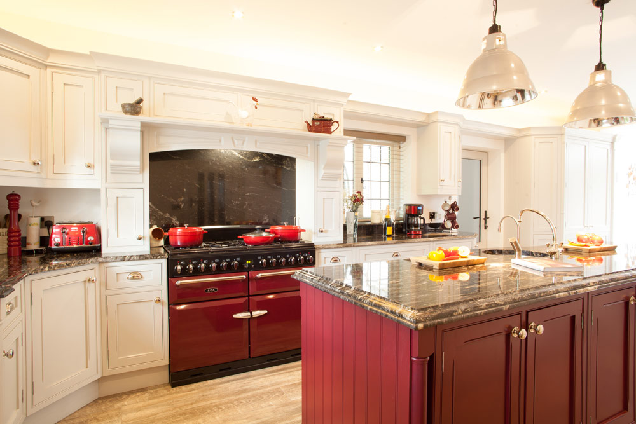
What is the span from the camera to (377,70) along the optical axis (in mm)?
4055

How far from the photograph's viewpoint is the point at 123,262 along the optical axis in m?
2.58

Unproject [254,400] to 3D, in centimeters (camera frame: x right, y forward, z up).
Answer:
(-44, 251, -131)

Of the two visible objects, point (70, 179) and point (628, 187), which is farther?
point (628, 187)

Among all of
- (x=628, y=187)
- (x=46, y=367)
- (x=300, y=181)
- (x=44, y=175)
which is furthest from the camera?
(x=628, y=187)

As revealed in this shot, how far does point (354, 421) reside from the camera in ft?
5.02

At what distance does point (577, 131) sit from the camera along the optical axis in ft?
17.7

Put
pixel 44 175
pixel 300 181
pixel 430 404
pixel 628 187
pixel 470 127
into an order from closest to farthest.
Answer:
1. pixel 430 404
2. pixel 44 175
3. pixel 300 181
4. pixel 470 127
5. pixel 628 187

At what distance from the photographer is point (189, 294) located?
8.94 feet

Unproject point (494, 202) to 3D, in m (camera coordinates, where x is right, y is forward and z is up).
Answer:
(2.76, 5.65, 0.15)

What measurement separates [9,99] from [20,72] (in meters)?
0.21

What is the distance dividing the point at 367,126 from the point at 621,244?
267 centimetres

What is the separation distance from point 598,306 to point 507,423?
83 cm

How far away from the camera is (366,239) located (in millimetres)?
3861

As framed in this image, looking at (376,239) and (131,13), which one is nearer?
(131,13)

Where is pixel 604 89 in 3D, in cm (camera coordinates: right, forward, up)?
(181, 229, 78)

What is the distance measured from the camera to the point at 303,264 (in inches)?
125

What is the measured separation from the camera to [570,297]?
1.70 metres

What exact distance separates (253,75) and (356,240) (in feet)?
6.51

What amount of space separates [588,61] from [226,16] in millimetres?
3650

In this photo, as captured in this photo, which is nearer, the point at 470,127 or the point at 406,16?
the point at 406,16

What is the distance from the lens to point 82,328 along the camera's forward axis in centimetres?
241

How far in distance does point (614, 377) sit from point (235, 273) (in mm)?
2471
